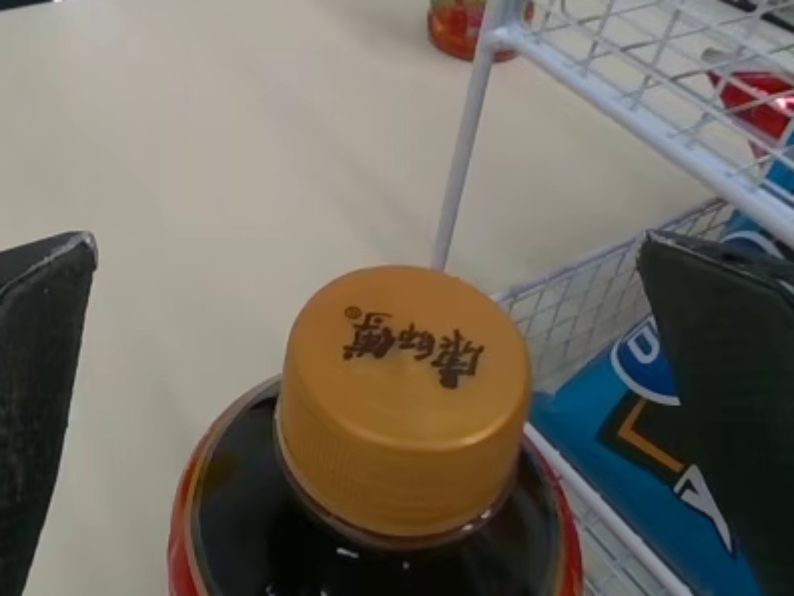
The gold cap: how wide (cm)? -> 2.8 centimeters or so.
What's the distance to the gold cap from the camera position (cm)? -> That's 9.2 centimeters.
